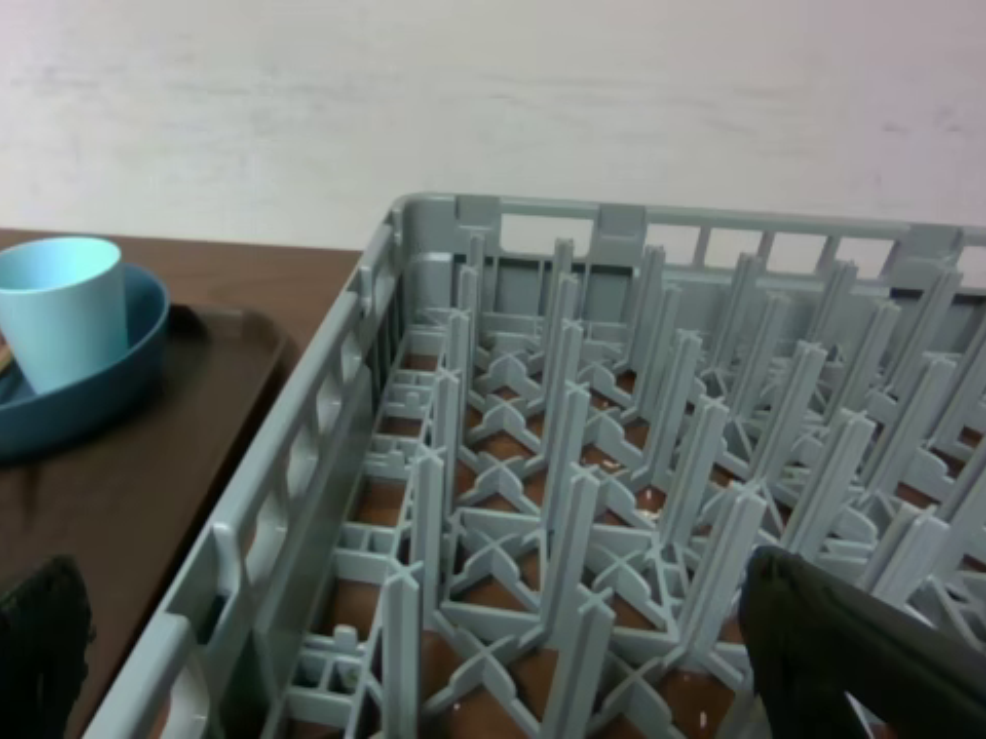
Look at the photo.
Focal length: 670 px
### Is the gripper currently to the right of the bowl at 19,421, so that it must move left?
yes

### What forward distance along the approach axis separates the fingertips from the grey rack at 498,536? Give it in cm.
Looking down the gripper's axis, the fingertips are behind the grey rack at 498,536 by 17.5 cm.

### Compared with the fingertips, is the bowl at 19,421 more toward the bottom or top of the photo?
The bowl at 19,421 is nearer the top of the photo than the fingertips.

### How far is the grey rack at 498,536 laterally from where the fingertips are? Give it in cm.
To be in line with the grey rack at 498,536, the fingertips should slide 4.4 cm right.

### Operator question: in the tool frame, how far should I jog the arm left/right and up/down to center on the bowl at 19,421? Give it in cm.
The in-plane displacement from the gripper axis to the bowl at 19,421 amounts to 19.5 cm left and 9.5 cm down.

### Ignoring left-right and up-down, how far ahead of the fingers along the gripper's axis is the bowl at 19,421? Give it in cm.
The bowl at 19,421 lies ahead of the gripper tips, along the gripper axis, by 22.3 cm.

